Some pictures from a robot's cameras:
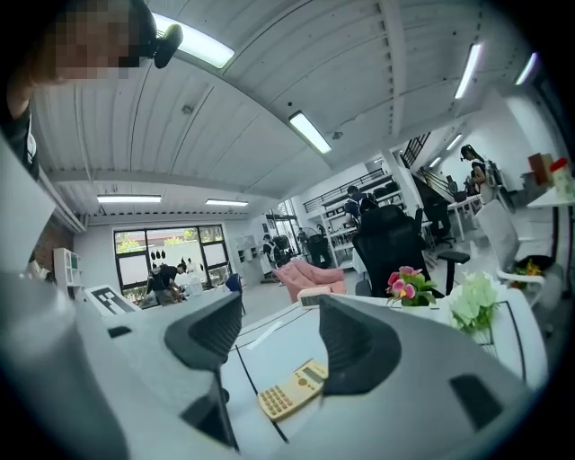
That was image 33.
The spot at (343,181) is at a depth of 12 ft.
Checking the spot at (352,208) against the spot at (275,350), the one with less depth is the spot at (275,350).
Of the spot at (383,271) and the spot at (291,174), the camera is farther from the spot at (291,174).
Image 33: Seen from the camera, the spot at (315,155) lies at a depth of 9 ft.
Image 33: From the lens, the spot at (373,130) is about 7 ft away.
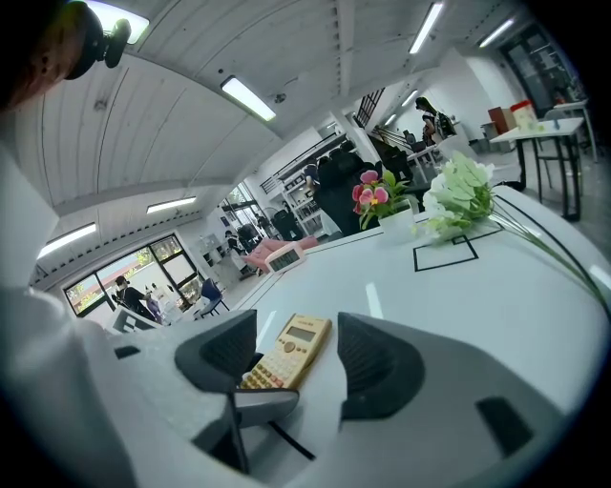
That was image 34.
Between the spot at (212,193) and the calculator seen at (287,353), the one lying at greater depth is the spot at (212,193).
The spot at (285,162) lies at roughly 13 ft from the camera.
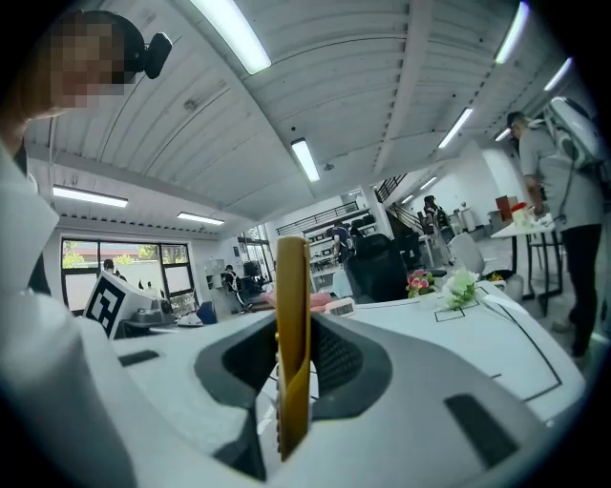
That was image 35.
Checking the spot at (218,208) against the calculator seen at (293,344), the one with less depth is the calculator seen at (293,344).
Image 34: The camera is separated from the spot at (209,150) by 7 ft.
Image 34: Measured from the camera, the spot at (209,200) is 13 ft away.
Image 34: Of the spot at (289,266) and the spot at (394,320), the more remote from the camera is the spot at (289,266).
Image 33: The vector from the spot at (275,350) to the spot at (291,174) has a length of 12 ft.
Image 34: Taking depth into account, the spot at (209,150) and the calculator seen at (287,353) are 10 ft apart.
